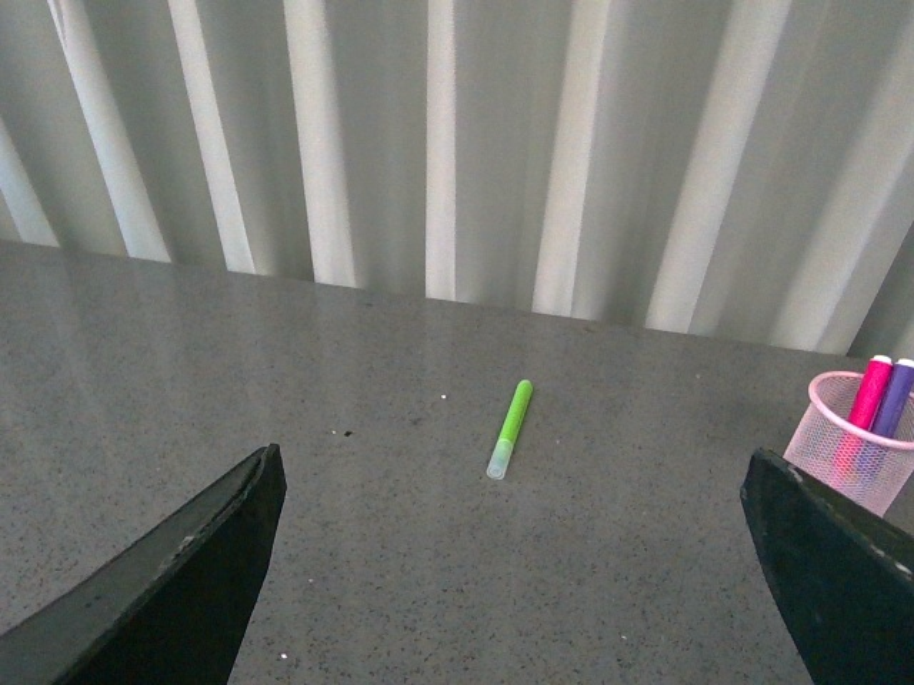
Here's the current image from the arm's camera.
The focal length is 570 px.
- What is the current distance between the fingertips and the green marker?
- About 40.1 centimeters.
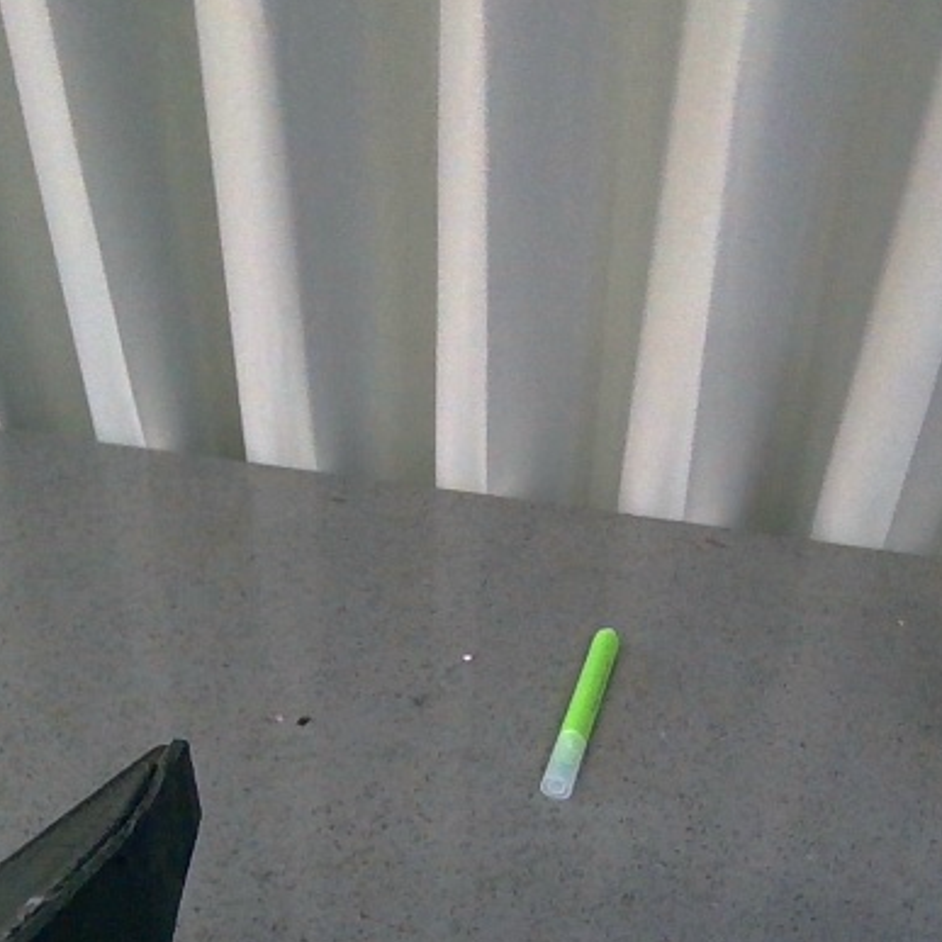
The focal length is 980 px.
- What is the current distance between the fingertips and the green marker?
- About 40.0 centimeters.
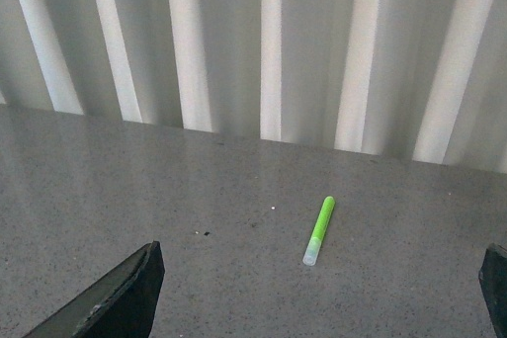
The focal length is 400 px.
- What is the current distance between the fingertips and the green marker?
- About 39.9 centimeters.
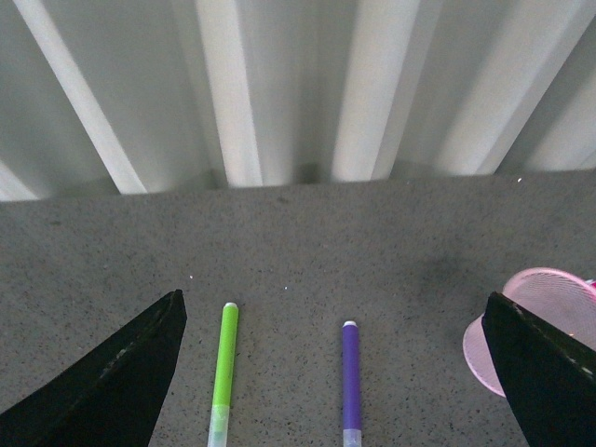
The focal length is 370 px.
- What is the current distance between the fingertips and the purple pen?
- About 25.8 centimeters.
